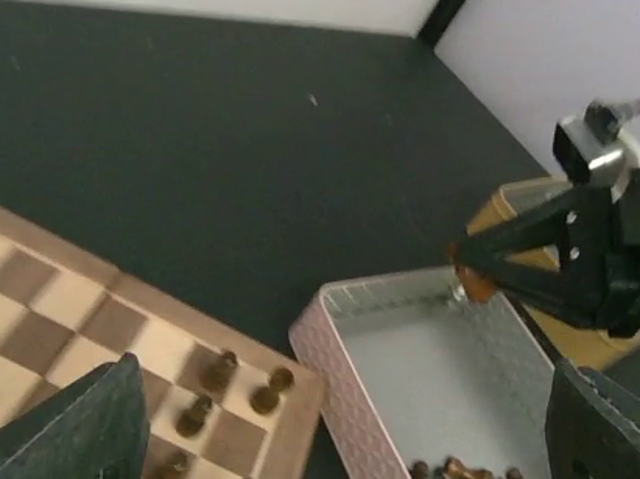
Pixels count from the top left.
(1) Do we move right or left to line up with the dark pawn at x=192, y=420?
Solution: left
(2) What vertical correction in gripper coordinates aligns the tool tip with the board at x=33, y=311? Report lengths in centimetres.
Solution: down by 13.0
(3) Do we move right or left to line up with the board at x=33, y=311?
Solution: left
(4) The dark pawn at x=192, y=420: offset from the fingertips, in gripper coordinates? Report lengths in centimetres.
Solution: left by 8.2, down by 17.4, forward by 15.9
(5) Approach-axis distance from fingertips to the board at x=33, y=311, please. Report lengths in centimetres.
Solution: 19.1
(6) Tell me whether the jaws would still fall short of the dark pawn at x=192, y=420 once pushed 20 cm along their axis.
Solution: No
